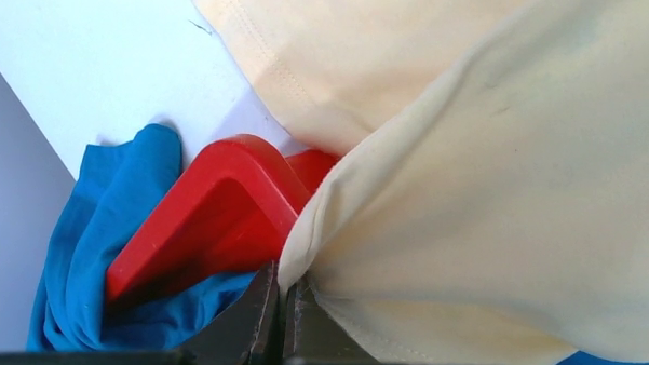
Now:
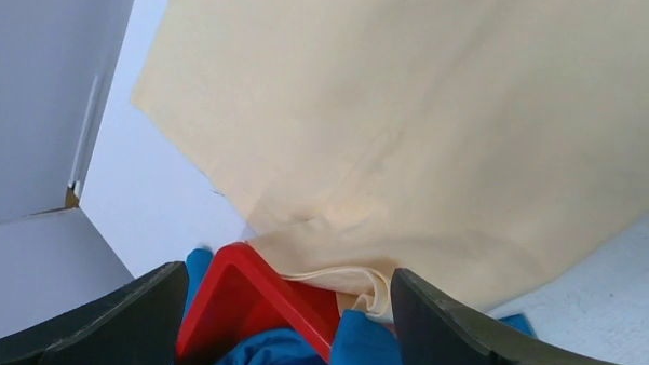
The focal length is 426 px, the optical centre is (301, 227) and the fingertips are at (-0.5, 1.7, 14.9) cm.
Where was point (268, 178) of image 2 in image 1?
[309, 14]
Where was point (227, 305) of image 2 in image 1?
[199, 229]
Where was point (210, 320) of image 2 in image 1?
[169, 251]
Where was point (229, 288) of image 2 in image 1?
[213, 211]
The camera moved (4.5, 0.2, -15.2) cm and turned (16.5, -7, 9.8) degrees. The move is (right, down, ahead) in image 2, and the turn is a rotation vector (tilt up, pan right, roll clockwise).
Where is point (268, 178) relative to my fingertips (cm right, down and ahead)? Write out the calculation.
Match in image 1: (309, 14)
Lens distortion: small
Without the rotation = (309, 14) rotated by (-16.5, 7, -9.8) degrees = (335, 148)
Disparity in x = 335 − 268 = 67 px
Pixels from centre = 335 − 301 = 34 px
Depth = (focal length × move right − pixels from centre × move ahead) ÷ disparity = (426 × 4.5 − 34 × (-15.2)) ÷ 67 = (1917 − (-516.8)) ÷ 67 = 2433.8 ÷ 67 = 36.3 cm
Right of the camera = (x − centre x) × depth ÷ focal length = (268 − 301) × 36.3 ÷ 426 = -2.8 cm
Down from the camera = (y − centre y) × depth ÷ focal length = (178 − 227) × 36.3 ÷ 426 = -4.2 cm
From the fingertips = (right, down, depth) − fingertips = (-2.8, -4.2, 36.3) − (-0.5, 1.7, 14.9) = (-2.3, -5.9, 21.4) cm
Is that point where the fingertips would close? no
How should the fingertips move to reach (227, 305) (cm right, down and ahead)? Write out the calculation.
Match in image 1: (199, 229)
Lens distortion: small
Without the rotation = (199, 229) rotated by (-16.5, 7, -9.8) degrees = (262, 367)
Disparity in y = 367 − 305 = 62 px
Pixels from centre = 367 − 227 = 140 px
Depth = (focal length × move down − pixels from centre × move ahead) ÷ disparity = (426 × 0.2 − 140 × (-15.2)) ÷ 62 = (85.2 − (-2128)) ÷ 62 = 2213.2 ÷ 62 = 35.7 cm
Right of the camera = (x − centre x) × depth ÷ focal length = (227 − 301) × 35.7 ÷ 426 = -6.2 cm
Down from the camera = (y − centre y) × depth ÷ focal length = (305 − 227) × 35.7 ÷ 426 = 6.5 cm
From the fingertips = (right, down, depth) − fingertips = (-6.2, 6.5, 35.7) − (-0.5, 1.7, 14.9) = (-5.7, 4.8, 20.8) cm
Is that point where the fingertips would close? no
